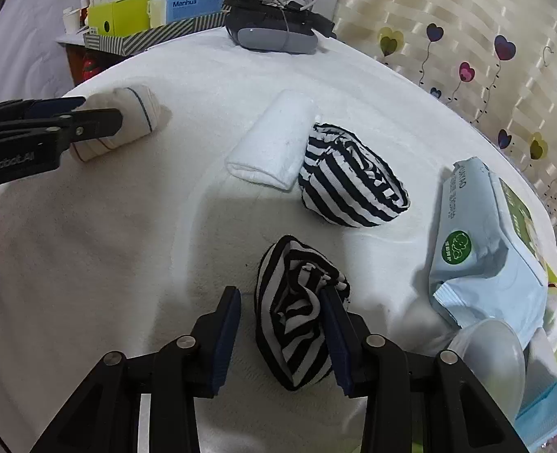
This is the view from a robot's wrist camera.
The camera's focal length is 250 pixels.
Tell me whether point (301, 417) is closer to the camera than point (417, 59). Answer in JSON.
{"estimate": true}
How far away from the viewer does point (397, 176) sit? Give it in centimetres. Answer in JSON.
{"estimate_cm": 20.3}
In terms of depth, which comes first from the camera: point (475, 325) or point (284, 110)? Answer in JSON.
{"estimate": "point (475, 325)"}
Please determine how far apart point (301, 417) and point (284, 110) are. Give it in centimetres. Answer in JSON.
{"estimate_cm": 20.6}
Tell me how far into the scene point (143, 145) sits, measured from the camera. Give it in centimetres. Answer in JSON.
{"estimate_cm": 17.2}
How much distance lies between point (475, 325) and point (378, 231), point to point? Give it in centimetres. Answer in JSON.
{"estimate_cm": 9.7}
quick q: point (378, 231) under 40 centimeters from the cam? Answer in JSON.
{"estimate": true}
